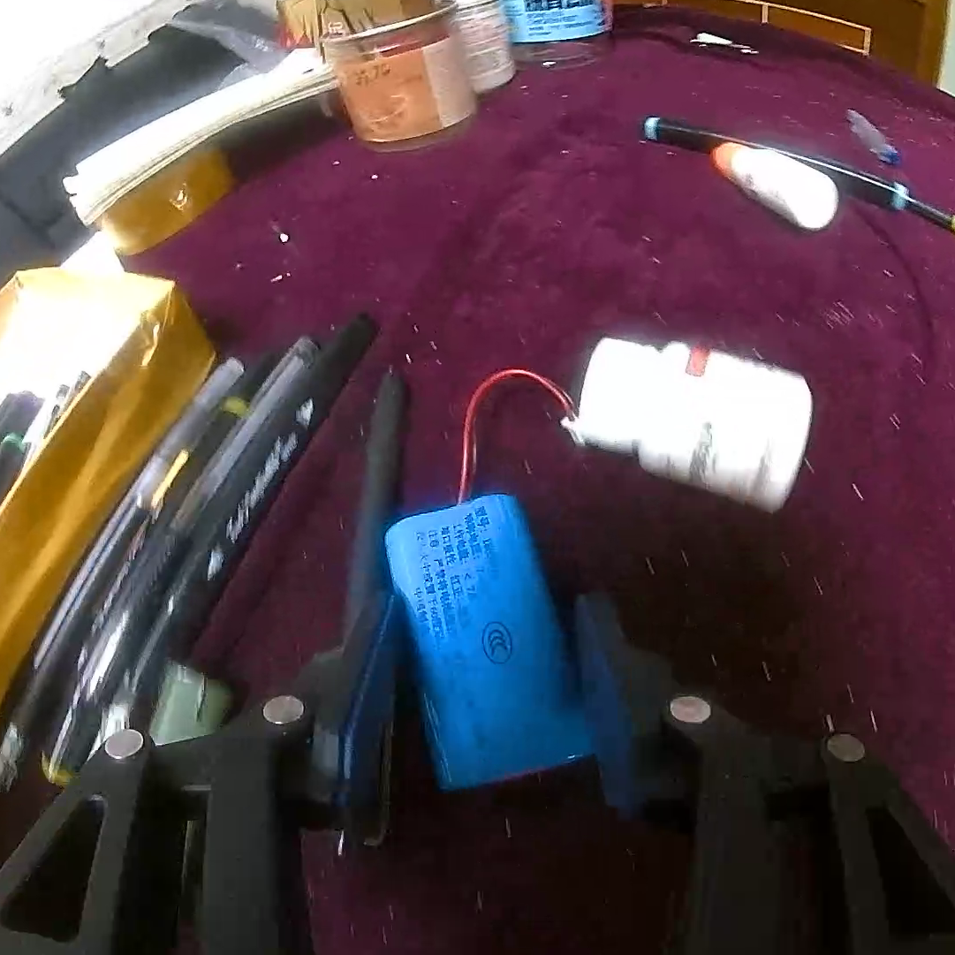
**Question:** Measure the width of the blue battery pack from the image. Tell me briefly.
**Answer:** That'd be about 1.2 in.

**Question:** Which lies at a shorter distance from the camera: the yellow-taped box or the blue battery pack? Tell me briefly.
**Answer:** I'd say the blue battery pack.

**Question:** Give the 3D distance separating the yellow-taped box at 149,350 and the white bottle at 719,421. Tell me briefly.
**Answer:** That's roughly 7.2 in.

